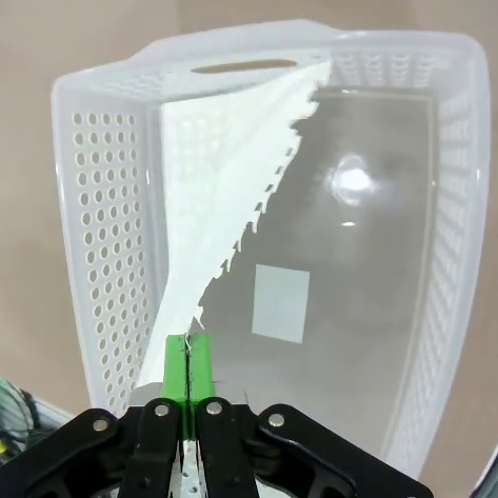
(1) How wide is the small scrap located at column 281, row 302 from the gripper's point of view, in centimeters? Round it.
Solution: Close to 4 cm.
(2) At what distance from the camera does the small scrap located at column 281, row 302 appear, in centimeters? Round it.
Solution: 24 cm.
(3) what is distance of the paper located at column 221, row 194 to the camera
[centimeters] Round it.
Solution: Close to 24 cm.
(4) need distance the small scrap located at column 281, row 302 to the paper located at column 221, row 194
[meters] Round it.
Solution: About 0.08 m.
